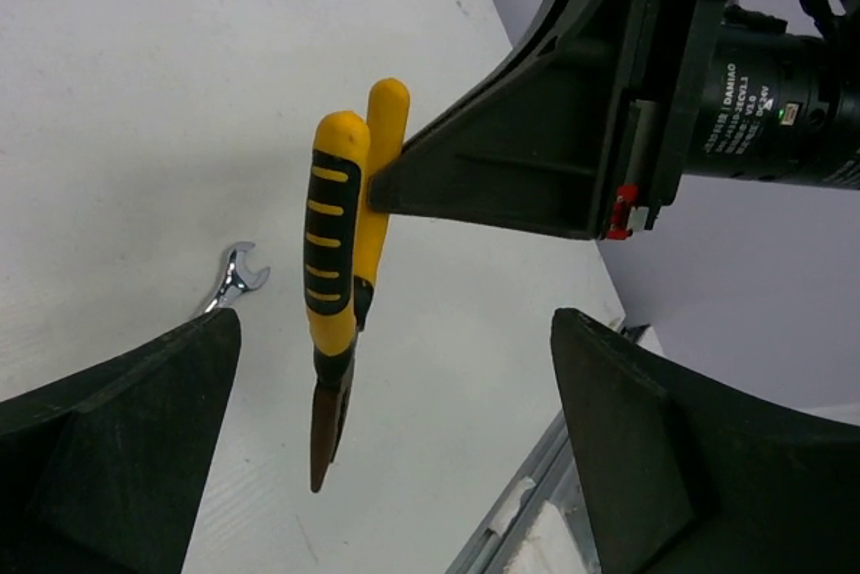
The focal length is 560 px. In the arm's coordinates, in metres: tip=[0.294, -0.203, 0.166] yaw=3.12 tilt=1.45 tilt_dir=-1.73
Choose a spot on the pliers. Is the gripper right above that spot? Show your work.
Pliers: pixel (345, 233)
Going straight down, the gripper lands at: (125, 421)
Error right in the image ≈ -0.015 m, ignoring height (the point only appears right of the landing spot because of the viewpoint)
Error up in the image ≈ 0.022 m
Image right, in the arm's axes = (cos(yaw), sin(yaw)) = (cos(3.12), sin(3.12)) = (-1.000, 0.022)
Image up, in the arm's axes = (-sin(yaw), cos(yaw)) = (-0.022, -1.000)
Move = error right × image right + error up × image up = -0.015 × (-1.000, 0.022) + 0.022 × (-0.022, -1.000) = (0.015, -0.022) m
New position = tip + move = (0.294, -0.203) + (0.015, -0.022) = (0.309, -0.225) m
Length of the move = √(0.015² + (-0.022)²) = 0.027 m
Lined up (within 0.02 m)? 0.027 ≥ 0.02, so no
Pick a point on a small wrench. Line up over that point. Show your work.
Small wrench: pixel (236, 281)
Going straight down, the gripper lands at: (125, 421)
Error right in the image ≈ 0.040 m
Error up in the image ≈ 0.086 m
Image right, in the arm's axes = (cos(yaw), sin(yaw)) = (cos(3.12), sin(3.12)) = (-1.000, 0.022)
Image up, in the arm's axes = (-sin(yaw), cos(yaw)) = (-0.022, -1.000)
Move = error right × image right + error up × image up = 0.040 × (-1.000, 0.022) + 0.086 × (-0.022, -1.000) = (-0.042, -0.085) m
New position = tip + move = (0.294, -0.203) + (-0.042, -0.085) = (0.252, -0.288) m
Length of the move = √((-0.042)² + (-0.085)²) = 0.095 m
Already lined up (within 0.02 m)? 0.095 ≥ 0.02, so no
